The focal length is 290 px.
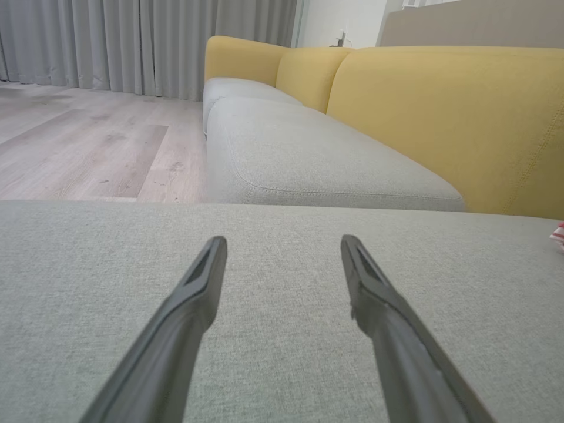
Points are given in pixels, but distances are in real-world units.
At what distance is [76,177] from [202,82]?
2.411m

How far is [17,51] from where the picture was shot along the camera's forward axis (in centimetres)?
263.2

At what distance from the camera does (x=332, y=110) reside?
58.45 inches

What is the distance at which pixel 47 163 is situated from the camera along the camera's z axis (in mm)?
1216

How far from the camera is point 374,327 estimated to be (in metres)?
0.076

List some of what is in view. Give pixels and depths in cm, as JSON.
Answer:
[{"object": "yellow sofa backrest", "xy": [472, 117], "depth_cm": 70.8}]

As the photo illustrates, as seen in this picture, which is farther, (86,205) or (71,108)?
(71,108)

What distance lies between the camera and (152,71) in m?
3.018

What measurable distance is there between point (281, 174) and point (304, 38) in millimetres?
2829

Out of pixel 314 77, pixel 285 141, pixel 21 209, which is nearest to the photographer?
pixel 21 209

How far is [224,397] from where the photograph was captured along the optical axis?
5.31 inches

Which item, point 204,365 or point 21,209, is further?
point 21,209

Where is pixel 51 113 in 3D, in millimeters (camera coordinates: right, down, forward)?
(-1551, -660, 1910)

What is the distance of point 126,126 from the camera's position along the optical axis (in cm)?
188.7

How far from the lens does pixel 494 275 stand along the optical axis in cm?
26.3

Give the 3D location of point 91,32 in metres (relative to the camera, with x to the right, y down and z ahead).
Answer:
(-1.822, -1.720, 2.732)

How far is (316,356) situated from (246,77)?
2653mm

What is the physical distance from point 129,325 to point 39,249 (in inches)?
4.73
